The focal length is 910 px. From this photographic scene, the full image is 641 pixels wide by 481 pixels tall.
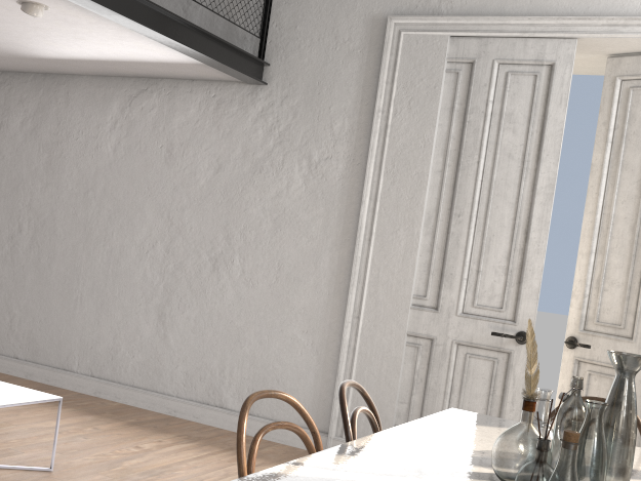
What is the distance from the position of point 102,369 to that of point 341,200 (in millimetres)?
2318

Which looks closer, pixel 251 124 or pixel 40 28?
pixel 40 28

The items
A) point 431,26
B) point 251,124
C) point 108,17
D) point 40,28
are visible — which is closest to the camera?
point 108,17

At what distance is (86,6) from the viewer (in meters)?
4.78

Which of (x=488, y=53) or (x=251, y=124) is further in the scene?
(x=251, y=124)

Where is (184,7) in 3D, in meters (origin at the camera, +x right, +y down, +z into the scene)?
(-1.02, -1.73, 6.78)

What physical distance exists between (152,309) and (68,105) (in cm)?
182

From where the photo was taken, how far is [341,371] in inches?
237

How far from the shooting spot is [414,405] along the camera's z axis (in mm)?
5882

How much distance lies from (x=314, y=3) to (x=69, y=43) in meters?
1.69

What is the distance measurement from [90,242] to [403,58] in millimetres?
2783

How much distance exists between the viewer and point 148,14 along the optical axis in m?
5.17

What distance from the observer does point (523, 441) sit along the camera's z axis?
7.91ft

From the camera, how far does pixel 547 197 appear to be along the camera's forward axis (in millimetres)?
5624

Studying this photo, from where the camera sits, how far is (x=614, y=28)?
5513 mm

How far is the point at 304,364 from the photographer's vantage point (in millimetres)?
6175

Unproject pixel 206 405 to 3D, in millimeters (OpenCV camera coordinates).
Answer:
(-816, 1184, 6444)

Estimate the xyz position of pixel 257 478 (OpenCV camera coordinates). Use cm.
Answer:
(-15, 56, 211)

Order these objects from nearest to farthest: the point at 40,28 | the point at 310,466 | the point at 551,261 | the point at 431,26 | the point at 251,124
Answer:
the point at 310,466 < the point at 40,28 < the point at 431,26 < the point at 251,124 < the point at 551,261

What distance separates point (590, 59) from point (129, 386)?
13.0 feet

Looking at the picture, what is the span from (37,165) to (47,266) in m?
0.83

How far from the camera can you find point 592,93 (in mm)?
44357

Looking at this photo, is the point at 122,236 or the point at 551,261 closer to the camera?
the point at 122,236
